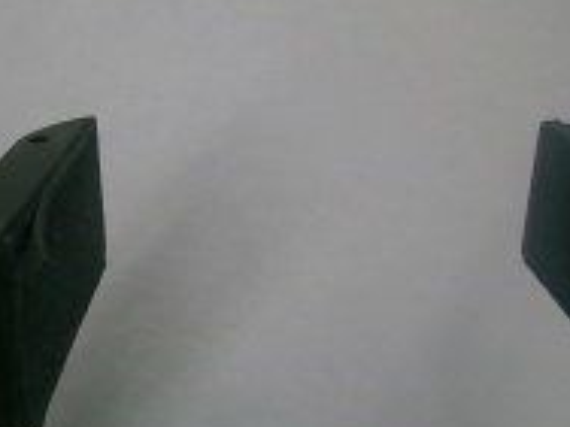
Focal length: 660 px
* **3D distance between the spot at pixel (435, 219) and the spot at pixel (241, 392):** 3 inches
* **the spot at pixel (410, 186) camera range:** 7 inches
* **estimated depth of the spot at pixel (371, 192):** 7 inches
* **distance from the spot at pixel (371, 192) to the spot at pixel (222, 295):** 2 inches
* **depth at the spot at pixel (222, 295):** 6 inches
